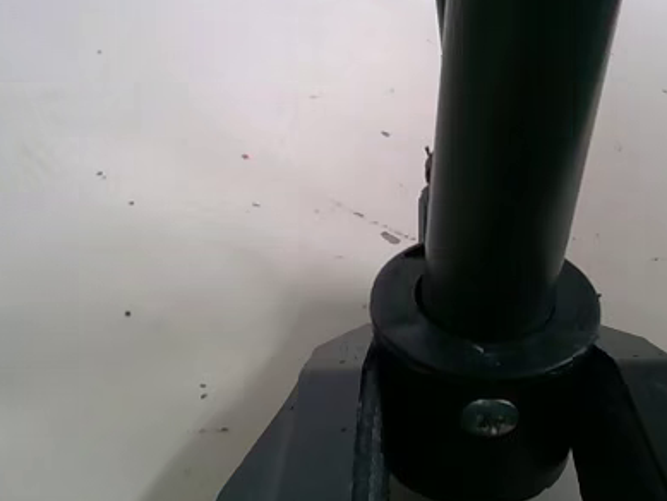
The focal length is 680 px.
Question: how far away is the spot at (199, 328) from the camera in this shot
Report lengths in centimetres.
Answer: 11.8 cm.

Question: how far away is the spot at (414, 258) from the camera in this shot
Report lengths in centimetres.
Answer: 9.0 cm.

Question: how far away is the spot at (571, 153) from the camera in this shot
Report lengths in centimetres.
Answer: 6.4 cm.

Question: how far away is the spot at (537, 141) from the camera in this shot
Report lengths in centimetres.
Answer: 6.3 cm.

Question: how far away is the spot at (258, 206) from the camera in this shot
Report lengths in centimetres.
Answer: 14.1 cm.

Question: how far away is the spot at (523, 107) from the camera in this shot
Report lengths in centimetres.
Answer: 6.1 cm.

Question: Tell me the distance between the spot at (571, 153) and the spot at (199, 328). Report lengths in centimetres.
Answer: 7.4 cm.

